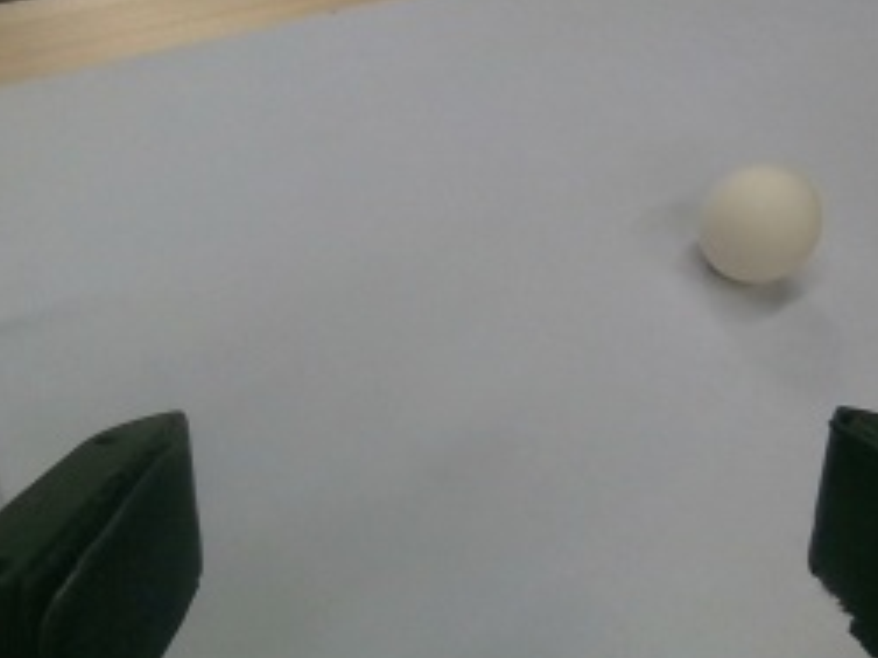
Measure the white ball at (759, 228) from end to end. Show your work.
Physical size ≈ 3.9 cm
Edges: (759, 166), (759, 285)
Size in pixels = 285 - 166 = 119 px
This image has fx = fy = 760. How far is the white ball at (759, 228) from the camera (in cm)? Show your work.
Distance = focal length × physical size / size in pixels = 760 × 3.9 / 119 = 24.9 cm
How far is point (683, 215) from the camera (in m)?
0.291
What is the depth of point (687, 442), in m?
0.233
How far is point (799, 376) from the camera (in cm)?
25.1
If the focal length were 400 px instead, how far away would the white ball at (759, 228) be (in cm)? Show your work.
Distance = focal length × physical size / size in pixels = 400 × 3.9 / 119 = 13.1 cm
